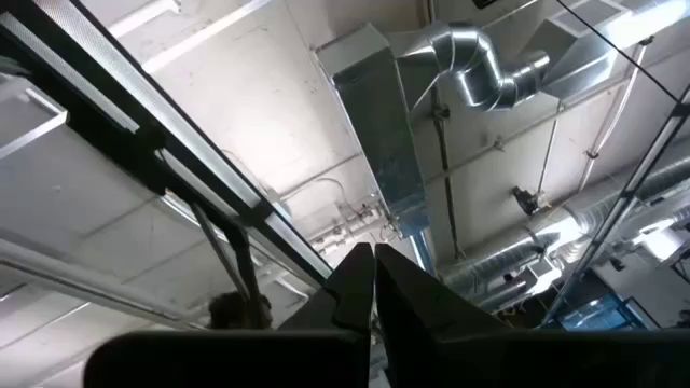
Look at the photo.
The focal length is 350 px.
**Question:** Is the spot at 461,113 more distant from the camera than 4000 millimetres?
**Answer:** no

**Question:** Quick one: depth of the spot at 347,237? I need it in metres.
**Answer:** 2.603 metres or so.

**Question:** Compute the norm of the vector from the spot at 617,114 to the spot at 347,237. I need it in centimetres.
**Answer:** About 219.7 centimetres.

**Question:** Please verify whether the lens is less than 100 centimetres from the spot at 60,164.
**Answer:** no

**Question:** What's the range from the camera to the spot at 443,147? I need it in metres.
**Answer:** It's about 2.301 metres away.

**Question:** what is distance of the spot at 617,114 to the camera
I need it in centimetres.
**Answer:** I'd estimate 256.7 centimetres.

